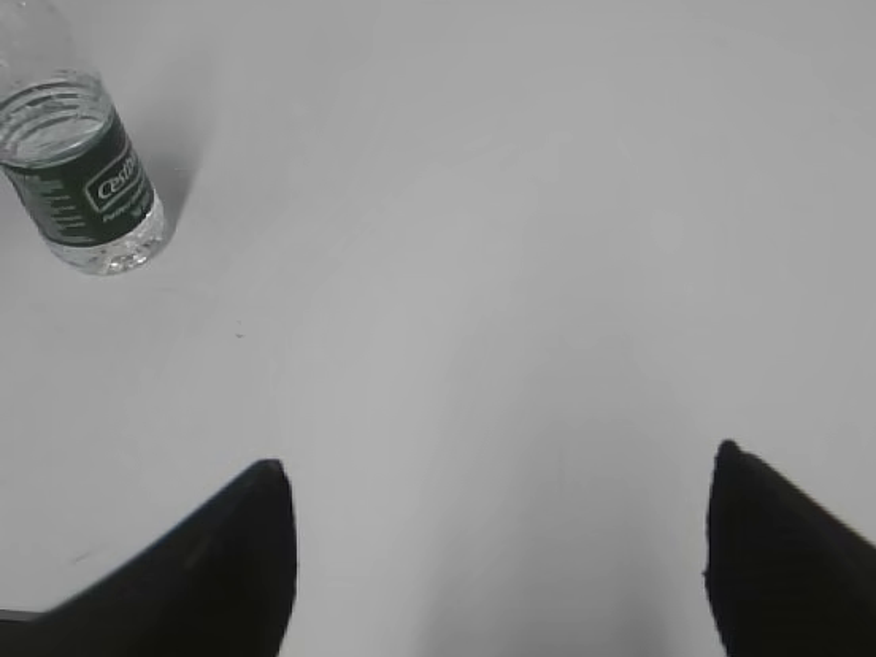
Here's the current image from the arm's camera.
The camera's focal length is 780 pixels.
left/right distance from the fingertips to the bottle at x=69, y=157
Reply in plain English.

Measured sideways from the fingers, the position of the bottle at x=69, y=157 is 186 millimeters left.

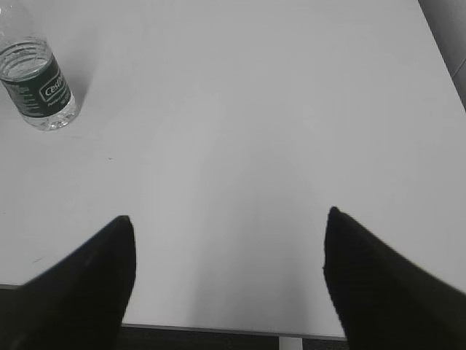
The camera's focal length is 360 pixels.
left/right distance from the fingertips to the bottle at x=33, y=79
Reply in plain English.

Measured sideways from the fingers, the position of the bottle at x=33, y=79 is 186 millimeters left.

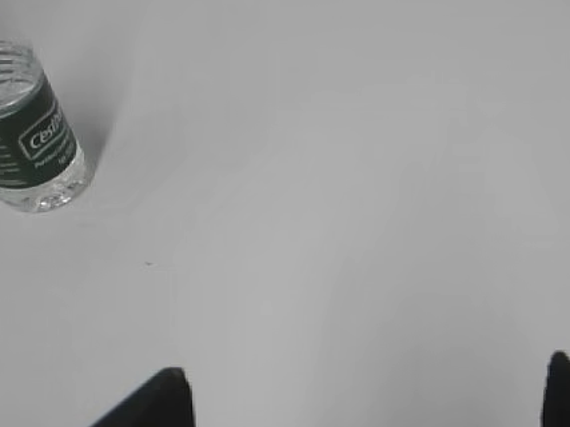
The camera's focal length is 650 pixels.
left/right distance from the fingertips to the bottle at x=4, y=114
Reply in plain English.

Measured sideways from the fingers, the position of the bottle at x=4, y=114 is 186 millimeters left.

